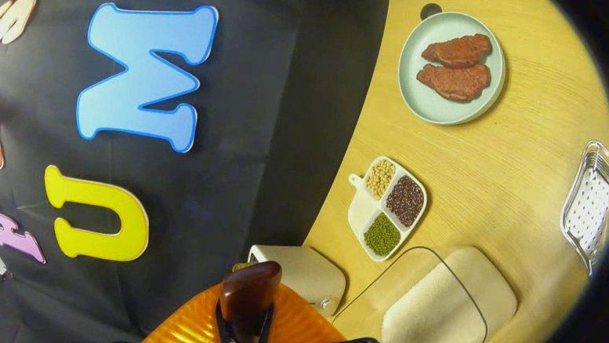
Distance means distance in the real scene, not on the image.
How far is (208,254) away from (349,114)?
538 mm

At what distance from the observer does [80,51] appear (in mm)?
331

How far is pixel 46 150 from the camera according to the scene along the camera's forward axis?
1.269ft

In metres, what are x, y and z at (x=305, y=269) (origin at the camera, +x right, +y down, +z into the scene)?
(0.010, 0.209, 0.449)

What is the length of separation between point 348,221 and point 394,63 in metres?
0.379

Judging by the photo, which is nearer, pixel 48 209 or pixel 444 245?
pixel 444 245

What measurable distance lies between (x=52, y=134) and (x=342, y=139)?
72.5 centimetres

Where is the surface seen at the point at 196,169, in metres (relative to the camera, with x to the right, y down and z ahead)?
(-0.238, -0.006, 0.522)

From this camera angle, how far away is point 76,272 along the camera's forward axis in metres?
0.495

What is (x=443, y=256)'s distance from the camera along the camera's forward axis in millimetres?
287

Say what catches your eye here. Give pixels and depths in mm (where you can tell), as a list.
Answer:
- clear rice container (435,315)
- dark spoon (251,295): 90 mm
- perforated metal basket (588,205)
- wooden table (522,123)
- divided bean dish (388,205): 410 mm

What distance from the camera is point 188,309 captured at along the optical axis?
0.293ft

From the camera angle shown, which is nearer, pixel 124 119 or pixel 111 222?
pixel 124 119

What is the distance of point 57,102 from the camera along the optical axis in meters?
0.358

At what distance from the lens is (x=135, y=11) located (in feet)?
1.101

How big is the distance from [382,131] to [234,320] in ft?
1.495

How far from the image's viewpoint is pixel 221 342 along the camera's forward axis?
2.73 inches
